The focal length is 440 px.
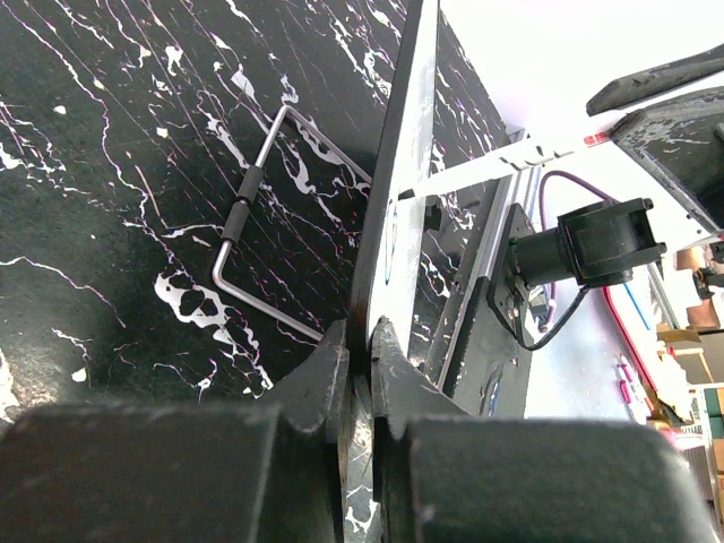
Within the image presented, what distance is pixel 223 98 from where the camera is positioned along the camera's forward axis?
0.285m

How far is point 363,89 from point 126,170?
252 mm

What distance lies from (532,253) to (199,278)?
398mm

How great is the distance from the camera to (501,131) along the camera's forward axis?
0.667 m

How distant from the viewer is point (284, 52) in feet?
1.119

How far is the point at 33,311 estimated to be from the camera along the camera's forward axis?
7.15 inches

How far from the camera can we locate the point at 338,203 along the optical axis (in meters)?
0.344

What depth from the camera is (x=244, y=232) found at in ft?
0.891

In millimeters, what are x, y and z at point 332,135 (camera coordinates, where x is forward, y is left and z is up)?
(359, 26, 114)

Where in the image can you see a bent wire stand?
[235,220]

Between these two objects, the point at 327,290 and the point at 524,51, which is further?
the point at 524,51

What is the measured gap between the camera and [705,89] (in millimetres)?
145

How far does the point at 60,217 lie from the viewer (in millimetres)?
198

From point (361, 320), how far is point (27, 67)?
8.23 inches

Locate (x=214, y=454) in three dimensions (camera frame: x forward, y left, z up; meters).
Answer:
(0.037, 0.013, -0.015)

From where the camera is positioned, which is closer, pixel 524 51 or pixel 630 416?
pixel 524 51

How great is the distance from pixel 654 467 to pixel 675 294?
5.471ft

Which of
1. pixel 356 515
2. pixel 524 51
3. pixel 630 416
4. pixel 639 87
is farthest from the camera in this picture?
pixel 630 416
